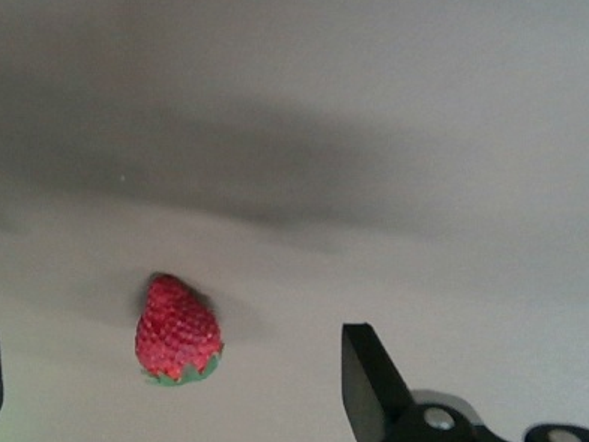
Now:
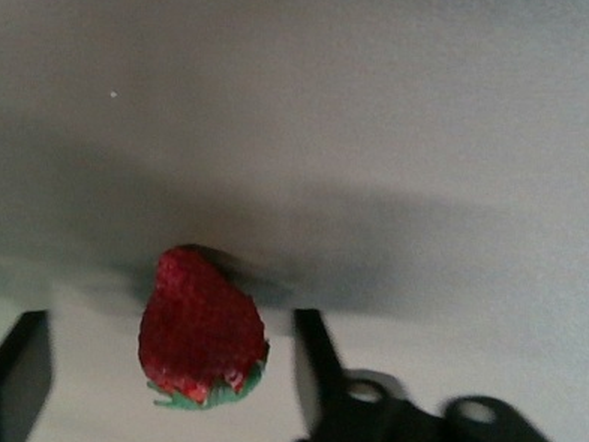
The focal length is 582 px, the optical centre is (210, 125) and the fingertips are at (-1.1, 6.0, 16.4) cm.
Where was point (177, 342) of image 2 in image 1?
[162, 342]
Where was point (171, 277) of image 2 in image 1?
[159, 297]
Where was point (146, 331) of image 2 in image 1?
[141, 333]
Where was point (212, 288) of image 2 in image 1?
[186, 305]
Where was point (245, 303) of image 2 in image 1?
[208, 314]
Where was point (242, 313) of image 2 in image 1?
[208, 320]
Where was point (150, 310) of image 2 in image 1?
[144, 319]
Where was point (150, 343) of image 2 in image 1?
[143, 341]
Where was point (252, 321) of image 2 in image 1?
[213, 326]
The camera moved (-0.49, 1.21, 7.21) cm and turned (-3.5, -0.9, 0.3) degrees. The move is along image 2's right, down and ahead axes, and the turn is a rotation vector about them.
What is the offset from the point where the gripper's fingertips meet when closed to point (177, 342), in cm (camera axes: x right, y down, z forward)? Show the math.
Match in image 1: (162, 342)
Lens distortion: small
With the camera's turn undone = (162, 342) rotated by (3.5, 0.9, -0.3) degrees = (173, 302)
Disparity in y = 302 - 342 = -40 px
Pixels from centre = 302 - 125 = 177 px
Depth = (focal length × move down - pixels from centre × move ahead) / disparity = (582 × 1.21 - 177 × 7.21) / (-40) = (704.22 - 1276.17) / (-40) = -571.95 / (-40) = 14.3 cm
Right of the camera = (x - centre x) × depth / focal length = (177 - 210) × 14.3 / 582 = -0.8 cm
Down from the camera = (y - centre y) × depth / focal length = (342 - 125) × 14.3 / 582 = 5.3 cm
Offset = (right, down, depth) - fingertips = (-0.8, 5.3, 14.3) - (-1.1, 6.0, 16.4) = (0.3, -0.7, -2.1) cm
Is that point where the fingertips would close? yes
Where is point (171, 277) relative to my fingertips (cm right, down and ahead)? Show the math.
Match in image 1: (159, 297)
Lens distortion: small, but there's too little parallax to triangulate reliably
Depth by eye ≈ 14.6 cm
Right of the camera = (x - centre x) × depth / focal length = (171 - 210) × 14.6 / 582 = -1.0 cm
Down from the camera = (y - centre y) × depth / focal length = (277 - 125) × 14.6 / 582 = 3.8 cm
Offset = (right, down, depth) - fingertips = (-1.0, 3.8, 14.6) - (-1.1, 6.0, 16.4) = (0.1, -2.2, -1.8) cm
Is that point where the fingertips would close? no
